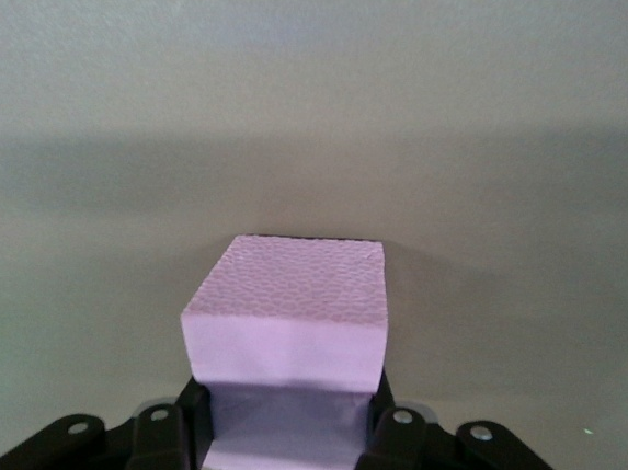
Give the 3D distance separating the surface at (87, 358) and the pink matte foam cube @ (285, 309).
about 5.7 inches
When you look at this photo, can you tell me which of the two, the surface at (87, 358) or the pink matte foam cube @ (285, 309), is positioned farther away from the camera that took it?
the surface at (87, 358)
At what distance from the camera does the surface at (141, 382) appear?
about 8.4 inches
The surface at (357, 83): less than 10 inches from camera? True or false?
true
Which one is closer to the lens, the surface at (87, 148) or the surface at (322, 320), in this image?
the surface at (322, 320)
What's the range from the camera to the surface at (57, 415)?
about 9.0 inches
